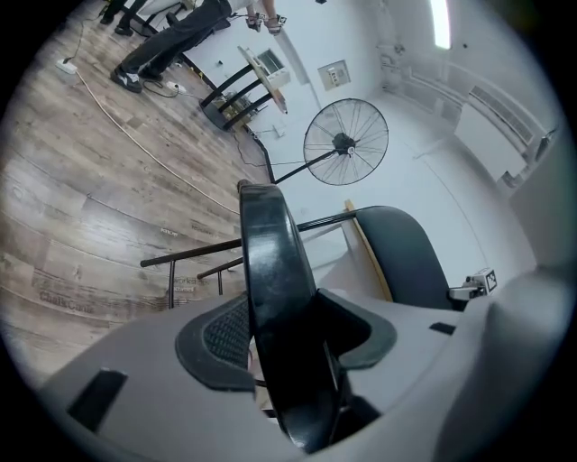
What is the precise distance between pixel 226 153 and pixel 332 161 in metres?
1.11

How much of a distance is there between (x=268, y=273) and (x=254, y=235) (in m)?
0.03

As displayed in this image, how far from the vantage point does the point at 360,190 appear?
62.59 inches

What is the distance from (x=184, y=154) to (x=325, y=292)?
116.0 cm

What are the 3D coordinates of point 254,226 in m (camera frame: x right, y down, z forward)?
(-0.027, -0.001, 0.112)

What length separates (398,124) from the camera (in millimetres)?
1581

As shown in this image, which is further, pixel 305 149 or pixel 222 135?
pixel 222 135

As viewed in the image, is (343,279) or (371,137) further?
(343,279)

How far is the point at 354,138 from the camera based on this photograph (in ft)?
3.24

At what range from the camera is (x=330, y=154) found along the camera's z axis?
111.9 centimetres

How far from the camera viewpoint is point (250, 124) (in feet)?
7.35

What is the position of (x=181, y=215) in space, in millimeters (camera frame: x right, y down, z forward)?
(-572, -65, 632)

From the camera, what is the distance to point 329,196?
1760mm

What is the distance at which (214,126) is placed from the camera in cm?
125.7

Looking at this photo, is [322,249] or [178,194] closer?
[178,194]

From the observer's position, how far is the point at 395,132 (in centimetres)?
156.9

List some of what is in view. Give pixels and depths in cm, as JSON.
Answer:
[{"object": "seat", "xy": [271, 272], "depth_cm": 10.2}]

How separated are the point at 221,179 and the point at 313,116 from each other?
99.64 inches
